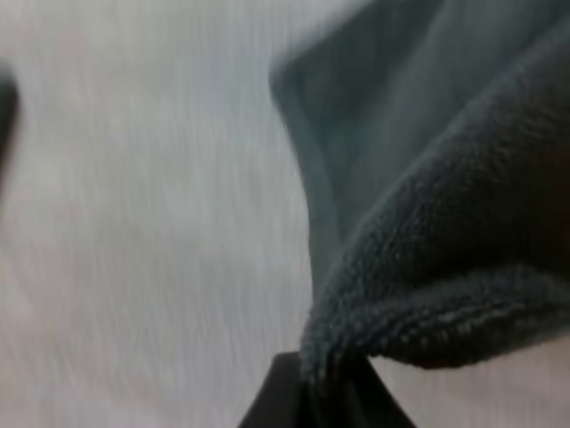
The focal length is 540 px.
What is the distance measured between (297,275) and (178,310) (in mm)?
80

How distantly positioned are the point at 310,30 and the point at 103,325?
22.1 centimetres

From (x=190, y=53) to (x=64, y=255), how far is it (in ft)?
0.511

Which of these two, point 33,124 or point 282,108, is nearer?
point 282,108

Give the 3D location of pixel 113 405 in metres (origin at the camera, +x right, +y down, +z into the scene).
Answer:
(-0.112, 0.115, 0.343)

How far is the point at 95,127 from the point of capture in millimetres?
359

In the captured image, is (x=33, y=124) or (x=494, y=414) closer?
(x=494, y=414)

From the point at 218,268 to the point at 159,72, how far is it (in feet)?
0.428

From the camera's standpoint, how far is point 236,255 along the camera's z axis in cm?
31.5

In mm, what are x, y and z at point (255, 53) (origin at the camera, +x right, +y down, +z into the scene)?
(-21, -99, 320)

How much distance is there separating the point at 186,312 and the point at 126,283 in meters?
0.047

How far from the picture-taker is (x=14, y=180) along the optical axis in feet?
1.253

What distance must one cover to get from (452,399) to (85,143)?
0.273m

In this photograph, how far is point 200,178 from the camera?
327 millimetres

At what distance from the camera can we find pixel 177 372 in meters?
0.327

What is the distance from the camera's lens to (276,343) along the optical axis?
30.5cm

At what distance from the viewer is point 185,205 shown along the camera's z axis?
0.330 metres

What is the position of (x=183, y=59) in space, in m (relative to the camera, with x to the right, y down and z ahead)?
(-0.067, -0.101, 0.338)

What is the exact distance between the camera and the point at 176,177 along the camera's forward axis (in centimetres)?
33.3

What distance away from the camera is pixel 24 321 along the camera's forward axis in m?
0.371

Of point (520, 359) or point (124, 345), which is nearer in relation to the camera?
point (520, 359)
